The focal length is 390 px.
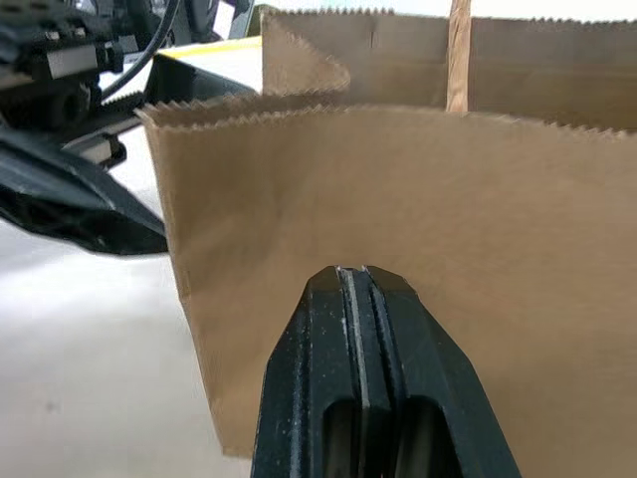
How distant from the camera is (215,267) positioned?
3.64 inches

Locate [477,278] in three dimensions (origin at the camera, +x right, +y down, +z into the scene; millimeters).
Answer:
(38, 9, 92)

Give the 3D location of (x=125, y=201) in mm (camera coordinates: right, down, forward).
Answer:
(-47, -10, 96)

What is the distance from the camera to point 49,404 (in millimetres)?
162

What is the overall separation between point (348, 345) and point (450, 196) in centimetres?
4.7

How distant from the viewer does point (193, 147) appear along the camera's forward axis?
0.243 ft

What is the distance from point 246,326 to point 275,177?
42 mm

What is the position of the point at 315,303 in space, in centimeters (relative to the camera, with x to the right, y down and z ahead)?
(0.0, 1.2, 7.3)

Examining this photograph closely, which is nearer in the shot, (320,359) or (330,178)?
(320,359)

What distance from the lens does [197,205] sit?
0.268ft

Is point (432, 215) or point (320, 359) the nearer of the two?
point (320, 359)

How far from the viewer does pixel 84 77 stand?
12.9 cm

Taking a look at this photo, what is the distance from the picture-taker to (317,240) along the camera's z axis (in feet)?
0.31

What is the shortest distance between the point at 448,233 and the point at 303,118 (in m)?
0.04

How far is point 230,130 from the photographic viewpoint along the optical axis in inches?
2.99

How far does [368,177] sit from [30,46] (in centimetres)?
10.7

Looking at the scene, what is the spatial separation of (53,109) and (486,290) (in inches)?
5.52

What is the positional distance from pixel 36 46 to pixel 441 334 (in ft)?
0.44

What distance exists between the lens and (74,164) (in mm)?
97

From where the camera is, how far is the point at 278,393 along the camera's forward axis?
0.205 feet

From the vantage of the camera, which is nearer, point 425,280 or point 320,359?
point 320,359
